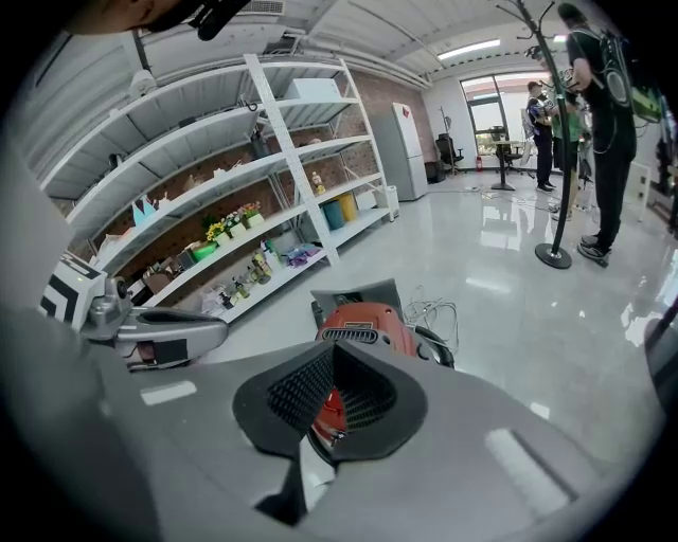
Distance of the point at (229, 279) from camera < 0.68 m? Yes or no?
No.

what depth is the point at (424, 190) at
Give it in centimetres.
222.2 cm.

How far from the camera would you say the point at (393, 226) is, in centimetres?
166.4 cm.

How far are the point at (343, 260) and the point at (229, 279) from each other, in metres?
1.121 m.

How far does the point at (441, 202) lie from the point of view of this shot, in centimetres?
182.8 cm.

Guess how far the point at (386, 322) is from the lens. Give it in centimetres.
27.7 cm.

